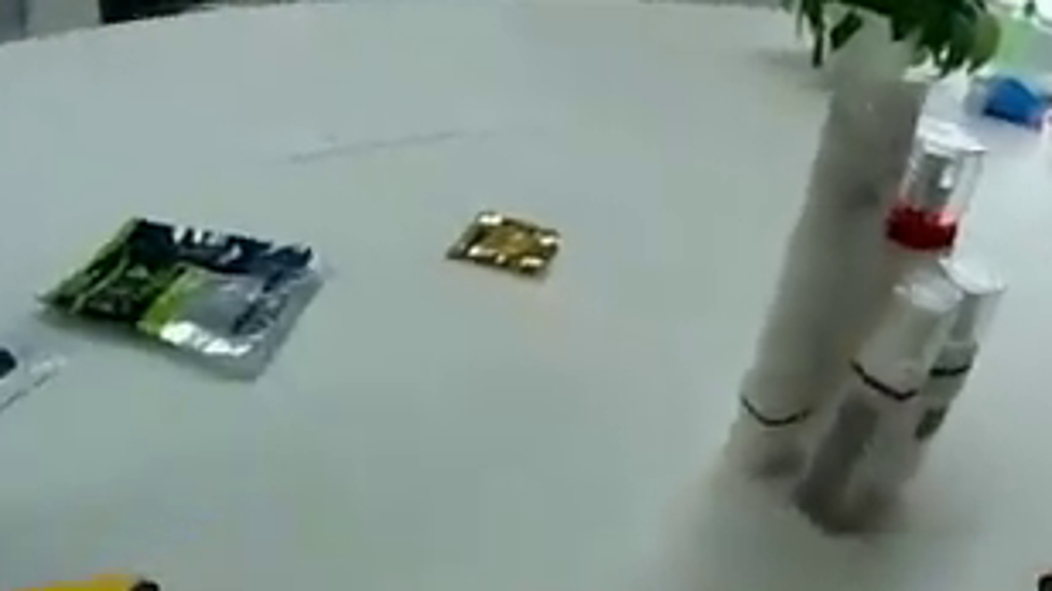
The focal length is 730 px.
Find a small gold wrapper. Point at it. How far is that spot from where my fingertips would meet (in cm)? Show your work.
Where the fingertips would meet: at (585, 538), depth ≈ 12.4 cm
Small gold wrapper: at (496, 240), depth ≈ 47.9 cm
Ahead = object depth - fingertip depth = 47.9 - 12.4 = 35.5 cm
Right of the fingertips ≈ -6.6 cm
Down from the fingertips ≈ -6.2 cm
Straight-line distance = √(ahead² + right² + down²) = √(35.5² + (-6.6)² + (-6.2)²) = 36.6 cm
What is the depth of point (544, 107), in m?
0.74
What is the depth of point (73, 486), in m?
0.24
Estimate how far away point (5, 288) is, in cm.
33.8
